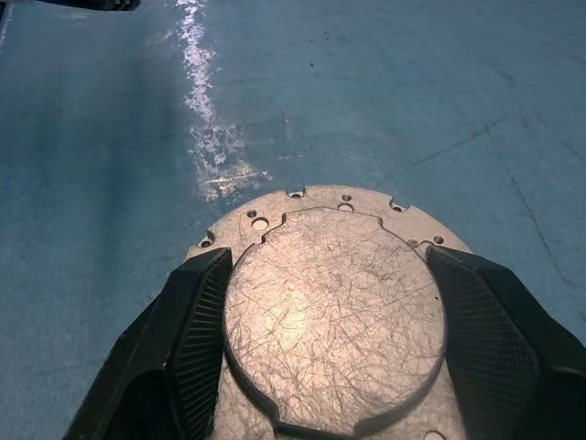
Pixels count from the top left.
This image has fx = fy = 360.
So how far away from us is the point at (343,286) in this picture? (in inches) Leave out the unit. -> 3.6
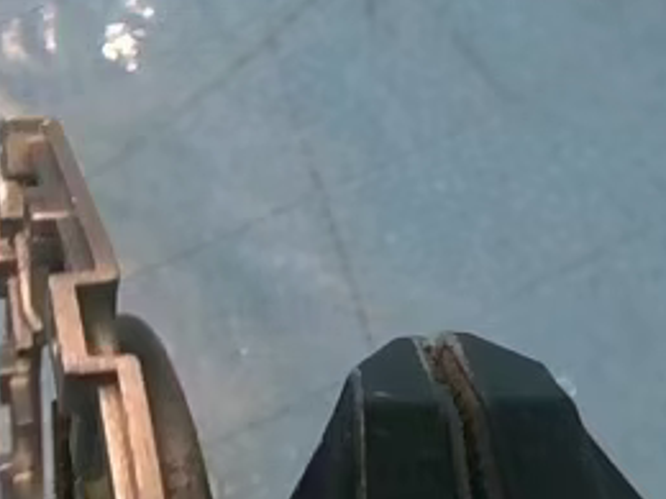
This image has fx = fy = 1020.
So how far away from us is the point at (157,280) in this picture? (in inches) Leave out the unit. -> 8.1
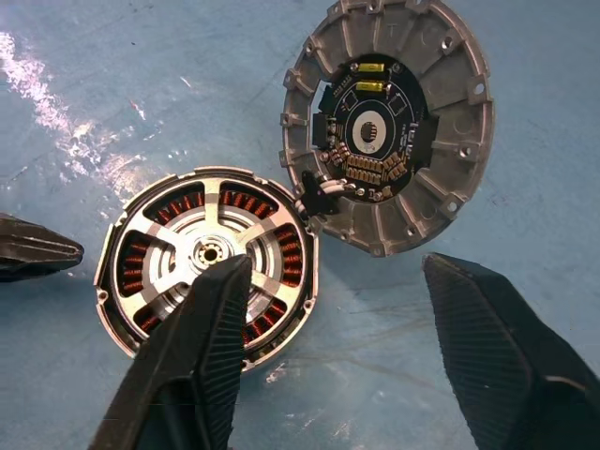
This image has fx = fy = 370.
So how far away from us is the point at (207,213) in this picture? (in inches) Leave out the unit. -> 6.9
